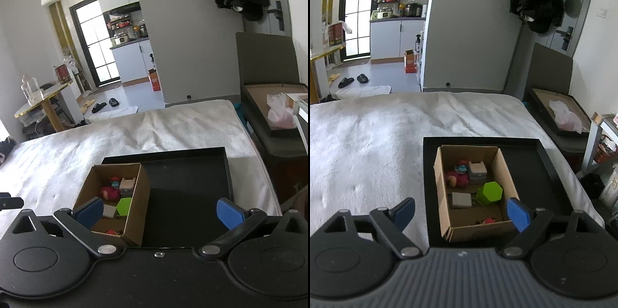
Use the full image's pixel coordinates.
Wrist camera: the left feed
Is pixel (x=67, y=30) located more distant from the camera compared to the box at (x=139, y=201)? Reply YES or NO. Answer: YES.
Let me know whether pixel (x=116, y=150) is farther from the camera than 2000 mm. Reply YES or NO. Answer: NO.
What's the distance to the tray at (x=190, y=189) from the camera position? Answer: That's 46.3 cm.
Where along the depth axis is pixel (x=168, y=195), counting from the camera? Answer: Estimated at 46.7 cm.
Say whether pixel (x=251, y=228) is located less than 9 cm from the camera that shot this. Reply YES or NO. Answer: YES.
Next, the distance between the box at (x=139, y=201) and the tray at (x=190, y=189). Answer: 15.0 cm
